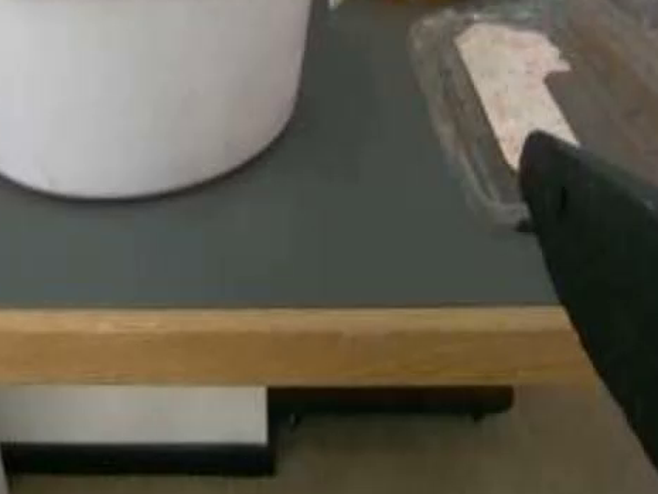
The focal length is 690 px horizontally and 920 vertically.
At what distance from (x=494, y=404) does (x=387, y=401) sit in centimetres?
20.2

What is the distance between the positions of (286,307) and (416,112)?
0.155 m

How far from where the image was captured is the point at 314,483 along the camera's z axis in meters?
1.269

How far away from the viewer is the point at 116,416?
122.8cm

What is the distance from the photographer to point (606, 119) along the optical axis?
0.376 metres

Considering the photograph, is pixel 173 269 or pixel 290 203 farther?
pixel 290 203

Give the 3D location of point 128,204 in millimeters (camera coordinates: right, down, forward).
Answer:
(-95, -15, 315)

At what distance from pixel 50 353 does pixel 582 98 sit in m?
0.289

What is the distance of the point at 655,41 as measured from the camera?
1.454 feet

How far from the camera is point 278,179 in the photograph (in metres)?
0.339

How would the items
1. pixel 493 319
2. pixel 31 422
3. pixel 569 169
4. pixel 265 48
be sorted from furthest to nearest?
pixel 31 422, pixel 265 48, pixel 493 319, pixel 569 169

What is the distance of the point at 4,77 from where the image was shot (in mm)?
281

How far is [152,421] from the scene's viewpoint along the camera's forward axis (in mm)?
1238

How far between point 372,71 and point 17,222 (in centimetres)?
22.8

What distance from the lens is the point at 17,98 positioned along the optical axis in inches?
11.23

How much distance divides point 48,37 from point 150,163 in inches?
2.50

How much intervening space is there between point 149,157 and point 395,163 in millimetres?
124

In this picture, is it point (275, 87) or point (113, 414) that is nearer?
point (275, 87)

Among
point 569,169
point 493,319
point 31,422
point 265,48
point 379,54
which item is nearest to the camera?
point 569,169

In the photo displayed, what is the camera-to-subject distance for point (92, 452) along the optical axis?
1.228m

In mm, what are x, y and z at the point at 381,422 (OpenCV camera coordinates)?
(91, 246, 1373)

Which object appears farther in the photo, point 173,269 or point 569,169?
point 173,269

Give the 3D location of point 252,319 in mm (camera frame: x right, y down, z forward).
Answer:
(-30, 21, 269)
